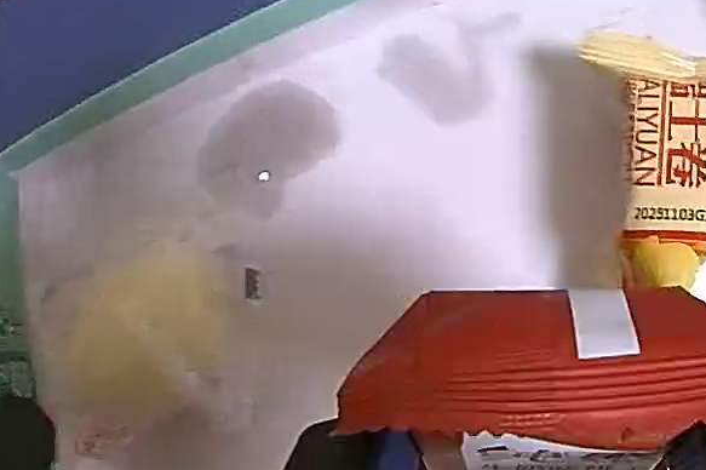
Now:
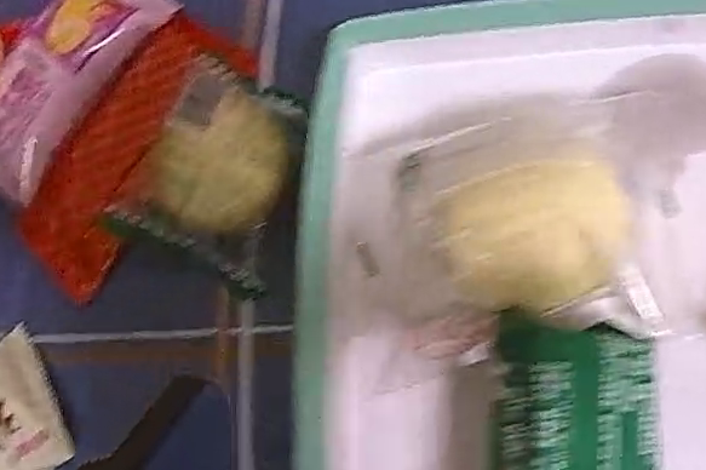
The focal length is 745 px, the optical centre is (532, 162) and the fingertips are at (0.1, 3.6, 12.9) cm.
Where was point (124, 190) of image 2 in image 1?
out of view
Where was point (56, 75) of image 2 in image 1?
out of view
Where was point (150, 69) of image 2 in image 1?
out of view
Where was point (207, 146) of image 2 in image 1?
out of view
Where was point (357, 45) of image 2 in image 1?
[15, 171]
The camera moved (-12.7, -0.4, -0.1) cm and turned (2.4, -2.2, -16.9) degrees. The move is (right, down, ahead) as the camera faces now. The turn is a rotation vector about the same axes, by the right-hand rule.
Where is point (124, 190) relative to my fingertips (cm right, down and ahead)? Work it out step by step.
Match in image 1: out of view, so can't triangulate
Depth ≈ 25.0 cm
Right of the camera ≈ -15.4 cm
Down from the camera ≈ 1.1 cm
Offset = (right, down, depth) − fingertips = (-15.4, 1.1, 25.0) − (0.1, 3.6, 12.9) = (-15.5, -2.5, 12.1) cm
Would the fingertips close on that exact spot? no
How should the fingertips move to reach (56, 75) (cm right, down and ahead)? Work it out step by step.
Match in image 1: out of view, so can't triangulate
Depth ≈ 25.2 cm
Right of the camera ≈ -19.0 cm
Down from the camera ≈ -3.5 cm
Offset = (right, down, depth) − fingertips = (-19.0, -3.5, 25.2) − (0.1, 3.6, 12.9) = (-19.1, -7.1, 12.3) cm
Would the fingertips close on that exact spot? no
